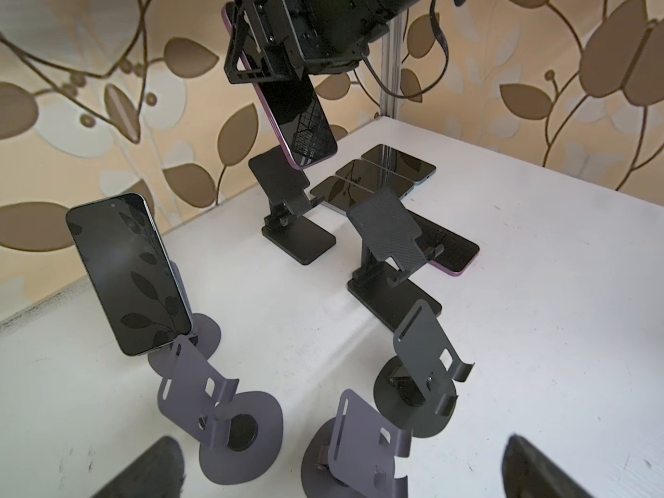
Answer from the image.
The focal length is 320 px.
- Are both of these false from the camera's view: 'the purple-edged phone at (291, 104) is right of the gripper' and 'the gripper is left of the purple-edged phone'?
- Yes
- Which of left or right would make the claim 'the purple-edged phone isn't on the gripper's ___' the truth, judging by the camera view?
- Right
